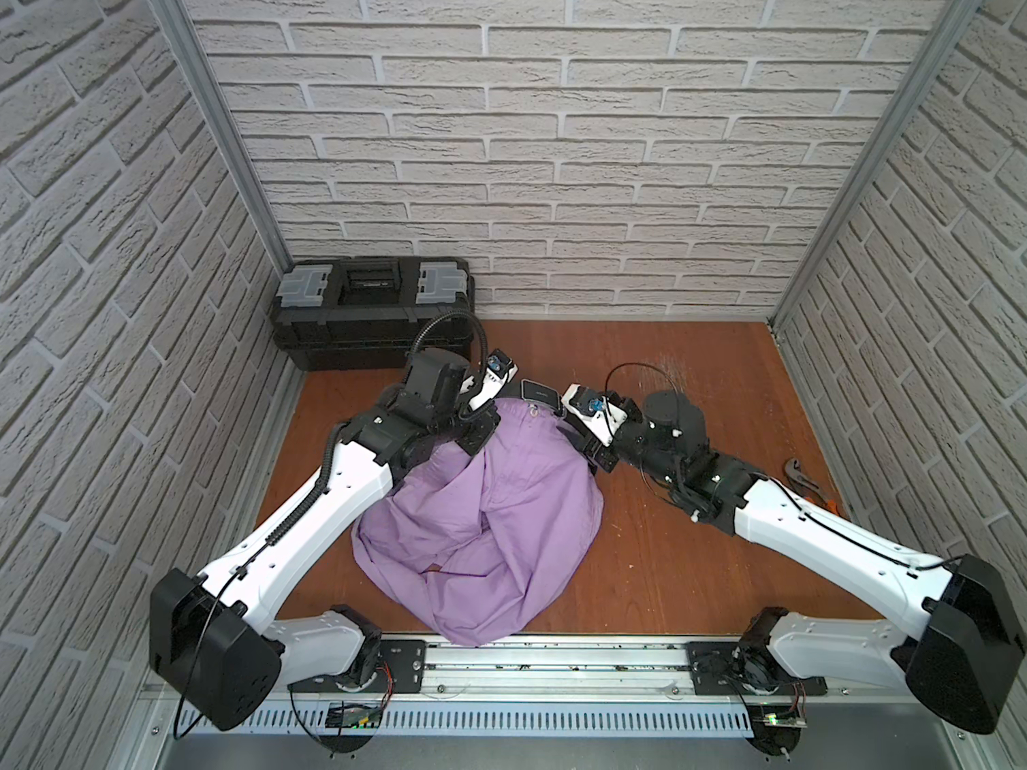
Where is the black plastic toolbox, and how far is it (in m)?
(327, 314), 0.998 m
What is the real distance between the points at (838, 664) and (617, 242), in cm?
83.6
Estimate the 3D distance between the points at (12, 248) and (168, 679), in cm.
47.2
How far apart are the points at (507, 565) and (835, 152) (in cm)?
97.7
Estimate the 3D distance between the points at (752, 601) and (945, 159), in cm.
77.9
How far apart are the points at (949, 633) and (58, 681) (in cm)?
94.6
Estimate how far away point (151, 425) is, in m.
0.736
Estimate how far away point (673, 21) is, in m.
0.774
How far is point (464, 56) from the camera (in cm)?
81.3
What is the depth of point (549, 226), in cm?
107.7
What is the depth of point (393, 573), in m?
0.797
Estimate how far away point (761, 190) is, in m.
1.010
